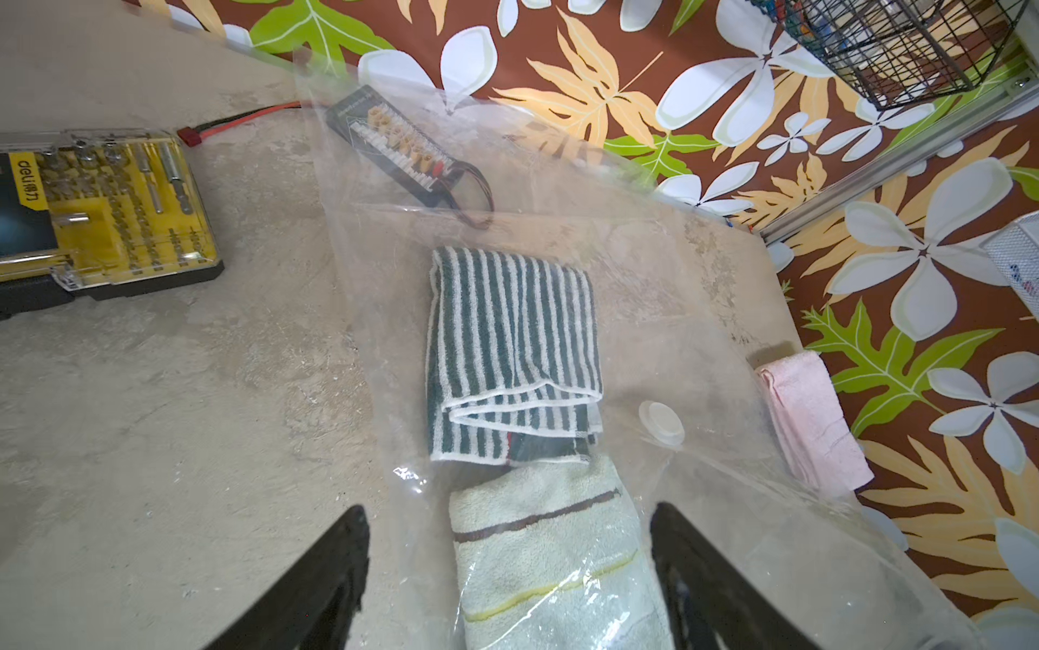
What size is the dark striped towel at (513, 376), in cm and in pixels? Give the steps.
Physical size ~ 19.9 cm
Opposite edges: (510, 463), (519, 254)
Apparent size = sqrt((519 - 510)**2 + (463 - 254)**2) = 209 px
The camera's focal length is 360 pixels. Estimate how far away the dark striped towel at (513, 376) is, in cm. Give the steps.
Distance = focal length * physical size / apparent size = 360 * 19.9 / 209 = 34.3 cm
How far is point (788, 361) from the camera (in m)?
0.574
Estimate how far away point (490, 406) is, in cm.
32.2
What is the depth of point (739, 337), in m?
0.596
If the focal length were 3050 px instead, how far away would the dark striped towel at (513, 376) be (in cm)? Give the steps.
Distance = focal length * physical size / apparent size = 3050 * 19.9 / 209 = 290.4 cm
